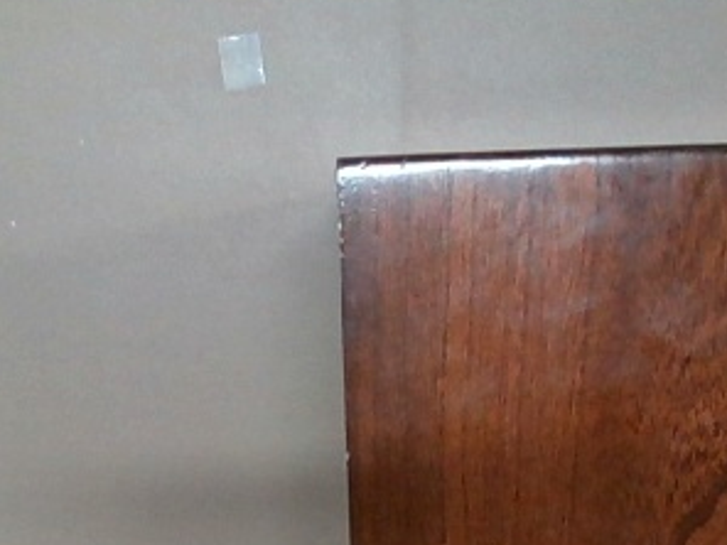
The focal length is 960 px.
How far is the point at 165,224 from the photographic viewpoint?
0.57 m

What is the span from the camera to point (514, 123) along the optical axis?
0.57m

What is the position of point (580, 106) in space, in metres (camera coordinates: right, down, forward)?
(0.124, -0.093, 0.571)

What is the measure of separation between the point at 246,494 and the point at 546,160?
0.31 m

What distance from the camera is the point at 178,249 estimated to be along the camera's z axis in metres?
0.57

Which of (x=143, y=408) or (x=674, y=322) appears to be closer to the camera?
(x=674, y=322)

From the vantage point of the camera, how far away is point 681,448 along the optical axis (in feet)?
1.20

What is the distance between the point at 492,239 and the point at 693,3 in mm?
282

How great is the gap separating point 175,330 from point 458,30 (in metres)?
0.24

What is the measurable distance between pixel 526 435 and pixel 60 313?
1.062 feet

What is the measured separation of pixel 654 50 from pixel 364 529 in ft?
1.13

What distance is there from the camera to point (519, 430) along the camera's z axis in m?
0.37

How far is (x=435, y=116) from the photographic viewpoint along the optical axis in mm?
571

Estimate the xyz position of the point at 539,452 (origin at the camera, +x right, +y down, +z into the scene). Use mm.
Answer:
(68, 70, 368)

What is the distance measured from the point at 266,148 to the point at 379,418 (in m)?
0.25

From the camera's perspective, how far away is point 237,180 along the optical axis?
0.57m

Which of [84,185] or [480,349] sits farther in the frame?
[84,185]

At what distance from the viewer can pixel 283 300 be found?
573 mm

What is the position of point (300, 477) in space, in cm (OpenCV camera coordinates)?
(-3.9, 12.6, 57.5)

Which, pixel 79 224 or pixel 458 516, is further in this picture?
pixel 79 224

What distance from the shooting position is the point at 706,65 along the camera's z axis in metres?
0.57
